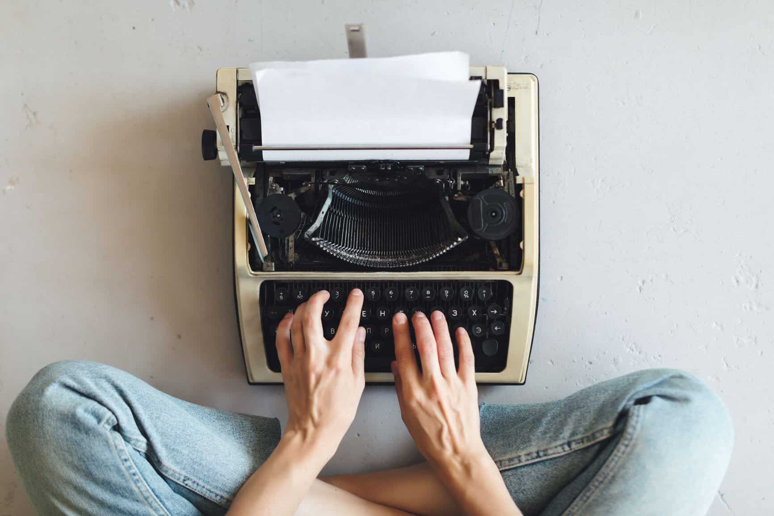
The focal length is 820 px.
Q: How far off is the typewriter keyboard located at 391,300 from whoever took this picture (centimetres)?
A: 85.0
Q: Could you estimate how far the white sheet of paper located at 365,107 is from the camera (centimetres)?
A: 77.4
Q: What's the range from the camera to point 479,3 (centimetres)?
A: 95.2
